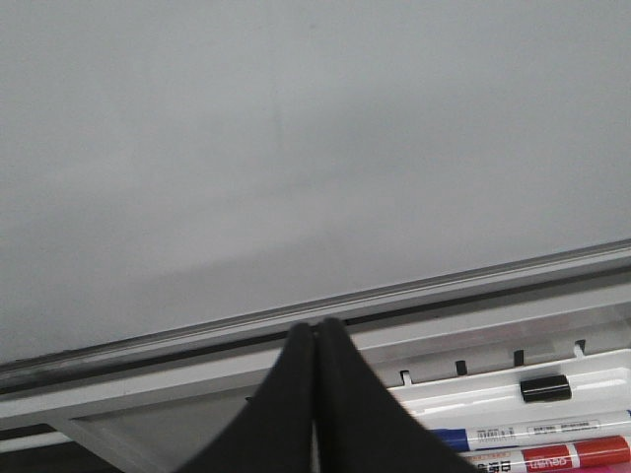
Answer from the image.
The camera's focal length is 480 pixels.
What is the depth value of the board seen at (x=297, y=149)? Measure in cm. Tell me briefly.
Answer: Around 21.3 cm.
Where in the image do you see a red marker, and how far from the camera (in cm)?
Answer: (x=563, y=455), 30.6 cm
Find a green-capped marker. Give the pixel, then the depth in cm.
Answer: The camera can't see the green-capped marker from here.
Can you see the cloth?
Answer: nope
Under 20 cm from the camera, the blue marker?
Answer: nope
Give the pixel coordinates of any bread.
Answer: I don't see any bread in this image.
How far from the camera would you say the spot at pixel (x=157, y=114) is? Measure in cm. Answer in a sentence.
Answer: The camera is 19.5 cm from the spot at pixel (x=157, y=114).
